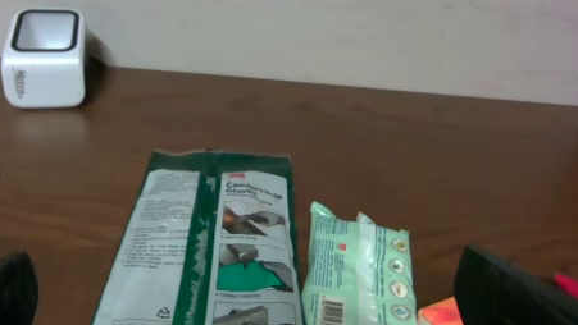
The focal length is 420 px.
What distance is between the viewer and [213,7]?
0.546 m

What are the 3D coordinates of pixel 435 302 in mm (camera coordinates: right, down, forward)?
(104, 101, 322)

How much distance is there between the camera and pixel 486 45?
61.6cm

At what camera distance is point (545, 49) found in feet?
2.058

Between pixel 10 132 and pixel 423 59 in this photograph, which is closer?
pixel 10 132

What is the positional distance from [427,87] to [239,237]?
0.446 m

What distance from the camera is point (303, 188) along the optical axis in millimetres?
407

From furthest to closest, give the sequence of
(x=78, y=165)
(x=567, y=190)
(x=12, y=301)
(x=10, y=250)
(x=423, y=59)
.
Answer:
(x=423, y=59) → (x=567, y=190) → (x=78, y=165) → (x=10, y=250) → (x=12, y=301)

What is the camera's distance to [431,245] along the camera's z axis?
37.3cm

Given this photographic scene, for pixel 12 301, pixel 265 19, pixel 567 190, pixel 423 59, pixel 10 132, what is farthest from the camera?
pixel 423 59

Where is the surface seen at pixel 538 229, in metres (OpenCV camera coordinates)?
(0.229, 0.061, 0.417)

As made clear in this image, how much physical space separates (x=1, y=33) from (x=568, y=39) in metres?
0.805

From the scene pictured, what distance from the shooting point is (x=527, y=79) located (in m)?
0.653

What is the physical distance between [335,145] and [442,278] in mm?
191

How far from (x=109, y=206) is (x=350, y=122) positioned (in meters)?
0.312

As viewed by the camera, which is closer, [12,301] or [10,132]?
[12,301]

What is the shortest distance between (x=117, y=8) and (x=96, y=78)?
101 millimetres

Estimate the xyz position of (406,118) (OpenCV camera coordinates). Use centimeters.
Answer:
(15.4, -5.9, 56.9)

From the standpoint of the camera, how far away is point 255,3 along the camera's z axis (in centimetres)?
54.9

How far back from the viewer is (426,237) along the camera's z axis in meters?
0.380

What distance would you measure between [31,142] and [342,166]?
1.068 ft

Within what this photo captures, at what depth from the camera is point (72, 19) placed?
1.550ft
